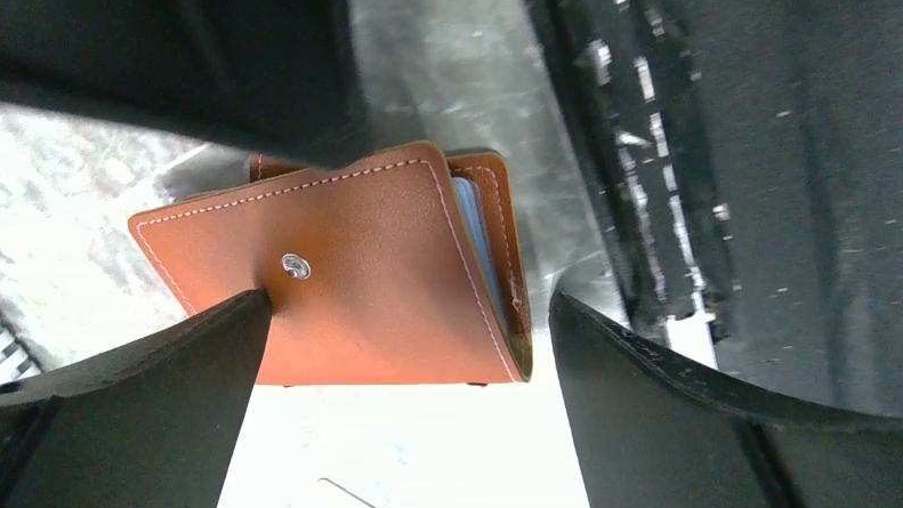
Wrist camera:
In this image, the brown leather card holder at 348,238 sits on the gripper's left.
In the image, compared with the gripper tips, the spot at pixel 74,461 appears lower.
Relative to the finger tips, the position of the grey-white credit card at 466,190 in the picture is higher.
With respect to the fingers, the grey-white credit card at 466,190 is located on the right.
